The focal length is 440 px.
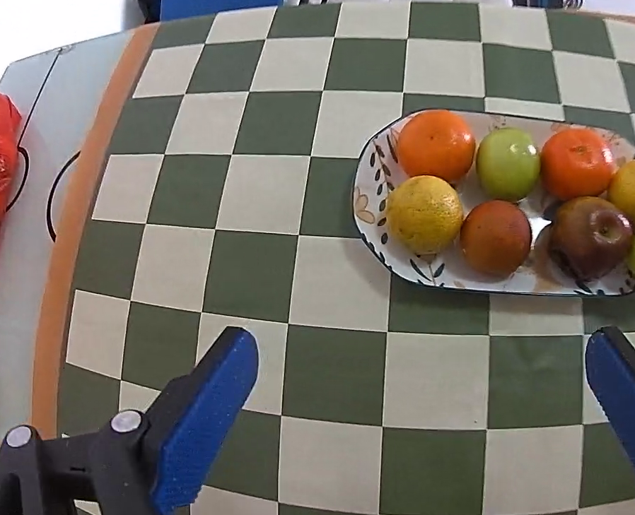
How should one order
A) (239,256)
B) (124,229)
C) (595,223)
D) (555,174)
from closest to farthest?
(595,223)
(555,174)
(239,256)
(124,229)

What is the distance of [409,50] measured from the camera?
1.317ft

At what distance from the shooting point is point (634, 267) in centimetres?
25.3

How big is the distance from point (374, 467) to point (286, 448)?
0.229ft

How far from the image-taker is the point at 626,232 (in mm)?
251

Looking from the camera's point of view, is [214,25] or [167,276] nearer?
[167,276]

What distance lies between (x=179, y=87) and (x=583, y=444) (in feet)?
1.716

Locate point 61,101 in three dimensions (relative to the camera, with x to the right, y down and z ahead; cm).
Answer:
(-36.2, -19.1, 49.0)

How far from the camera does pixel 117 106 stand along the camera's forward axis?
45.8 centimetres

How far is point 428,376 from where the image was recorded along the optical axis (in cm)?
31.5

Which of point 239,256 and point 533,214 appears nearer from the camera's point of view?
point 533,214

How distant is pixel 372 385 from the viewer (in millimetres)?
322

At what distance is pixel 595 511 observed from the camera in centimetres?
25.3

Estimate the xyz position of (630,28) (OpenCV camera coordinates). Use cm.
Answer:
(35.9, -27.0, 36.0)

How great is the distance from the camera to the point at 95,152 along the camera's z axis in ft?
1.455

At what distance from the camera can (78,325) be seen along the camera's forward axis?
0.389 metres

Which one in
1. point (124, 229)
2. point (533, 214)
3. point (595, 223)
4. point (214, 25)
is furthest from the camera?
point (214, 25)

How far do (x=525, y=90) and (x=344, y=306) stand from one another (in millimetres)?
268

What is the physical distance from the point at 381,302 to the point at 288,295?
7.6cm

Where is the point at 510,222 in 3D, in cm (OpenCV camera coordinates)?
(13.2, -2.2, 27.6)

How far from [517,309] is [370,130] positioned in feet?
0.671

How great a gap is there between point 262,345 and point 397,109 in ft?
0.799

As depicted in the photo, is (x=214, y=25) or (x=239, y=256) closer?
(x=239, y=256)
